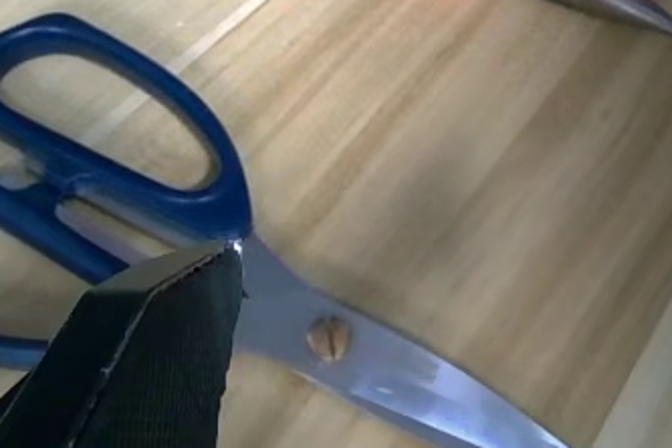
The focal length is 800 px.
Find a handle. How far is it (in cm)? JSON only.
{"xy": [204, 212], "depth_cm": 18.2}
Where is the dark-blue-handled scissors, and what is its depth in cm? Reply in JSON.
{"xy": [352, 354], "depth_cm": 17.4}
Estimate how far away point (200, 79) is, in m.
0.21
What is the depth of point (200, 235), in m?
0.18
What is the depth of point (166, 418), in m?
0.08
